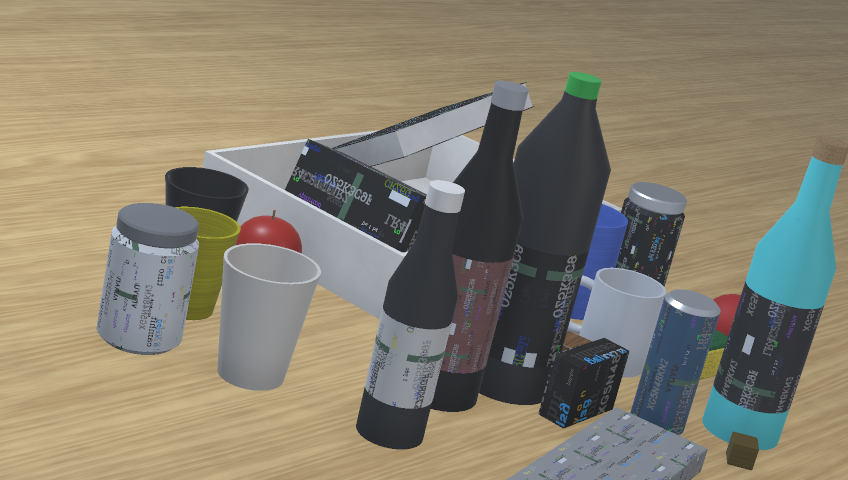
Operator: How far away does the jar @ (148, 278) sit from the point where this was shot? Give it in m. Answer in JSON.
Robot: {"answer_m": 1.37}
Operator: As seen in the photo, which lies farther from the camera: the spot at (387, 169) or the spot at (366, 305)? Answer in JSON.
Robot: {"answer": "spot at (387, 169)"}
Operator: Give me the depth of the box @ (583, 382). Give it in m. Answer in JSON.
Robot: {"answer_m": 1.44}
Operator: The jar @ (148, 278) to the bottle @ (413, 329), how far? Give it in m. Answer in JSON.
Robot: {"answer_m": 0.25}
